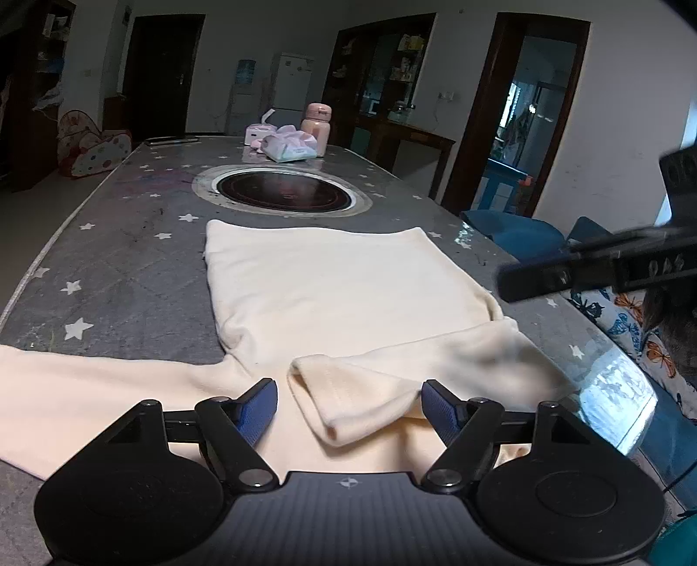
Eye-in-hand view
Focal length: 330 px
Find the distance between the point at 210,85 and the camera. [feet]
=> 11.3 feet
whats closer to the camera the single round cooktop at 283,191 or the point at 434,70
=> The single round cooktop at 283,191
